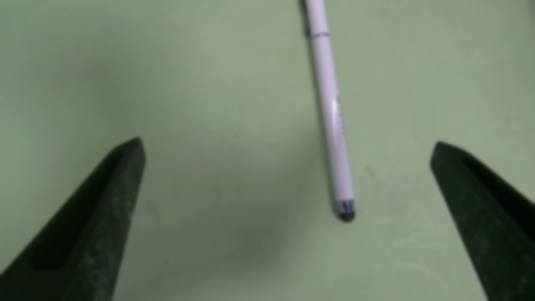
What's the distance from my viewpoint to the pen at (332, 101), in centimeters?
approx. 19.0 centimeters
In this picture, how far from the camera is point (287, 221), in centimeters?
approx. 19.3 centimeters
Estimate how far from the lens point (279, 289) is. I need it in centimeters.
approx. 19.0 centimeters
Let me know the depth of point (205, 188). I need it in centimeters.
approx. 19.5 centimeters
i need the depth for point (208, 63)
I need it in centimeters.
approx. 20.0 centimeters
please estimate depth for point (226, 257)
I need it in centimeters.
approx. 19.2 centimeters
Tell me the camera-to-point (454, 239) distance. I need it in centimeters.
approx. 19.0 centimeters
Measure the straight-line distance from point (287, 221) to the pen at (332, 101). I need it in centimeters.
approx. 6.3 centimeters
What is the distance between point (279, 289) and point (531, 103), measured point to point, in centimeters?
approx. 15.7 centimeters
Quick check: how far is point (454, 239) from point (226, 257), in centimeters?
approx. 11.3 centimeters
